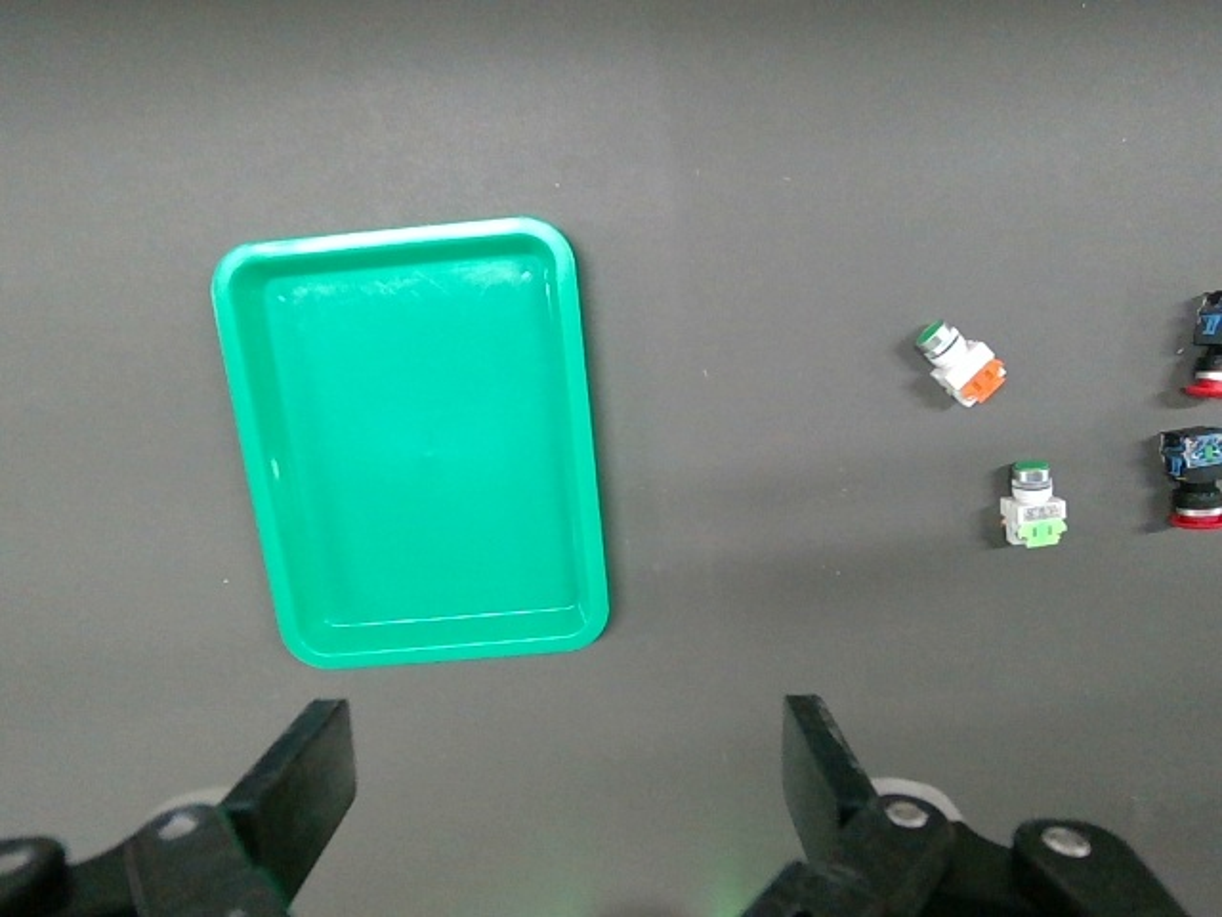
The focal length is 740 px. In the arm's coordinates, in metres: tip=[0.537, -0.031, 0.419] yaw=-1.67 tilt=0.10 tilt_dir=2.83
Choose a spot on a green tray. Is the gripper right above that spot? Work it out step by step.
Green tray: pixel (411, 440)
Going straight down, the gripper lands at: (615, 446)
Offset right in the image ≈ -0.159 m
Offset up in the image ≈ 0.007 m
Image right, in the arm's axes = (cos(yaw), sin(yaw)) = (cos(-1.67), sin(-1.67)) = (-0.099, -0.995)
Image up, in the arm's axes = (-sin(yaw), cos(yaw)) = (0.995, -0.099)
Move = offset right * image right + offset up * image up = -0.159 * (-0.099, -0.995) + 0.007 * (0.995, -0.099) = (0.023, 0.158) m
Target = tip + move = (0.537, -0.031) + (0.023, 0.158) = (0.560, 0.127) m
Distance to move = sqrt(0.023^2 + 0.158^2) = 0.160 m
Lined up (within 0.02 m)? 0.160 >= 0.02, so no
